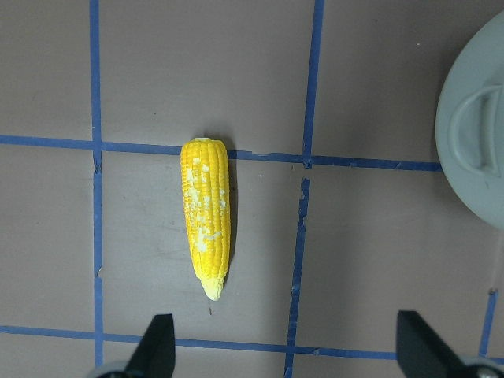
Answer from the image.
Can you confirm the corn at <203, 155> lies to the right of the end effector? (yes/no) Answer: No
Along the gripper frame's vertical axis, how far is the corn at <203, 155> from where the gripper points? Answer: Up by 6.9 centimeters
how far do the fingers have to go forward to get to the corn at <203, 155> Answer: About 21.7 centimeters
